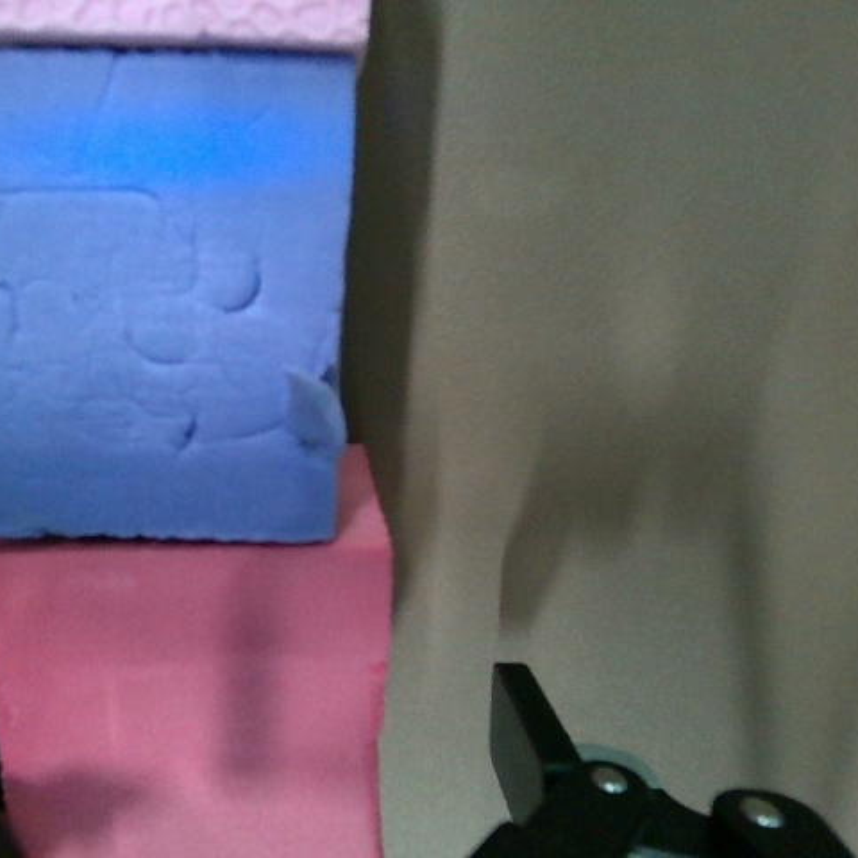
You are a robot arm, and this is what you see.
Sideways distance, fingertips to the purple block near 115,304?
Answer: Left 1.7 centimetres.
Sideways distance, fingertips to the red block near 186,680?
Answer: Left 1.0 centimetres.
Gripper frame: the red block near 186,680's up/down offset from the tool axis?
Answer: Up 3.3 centimetres.
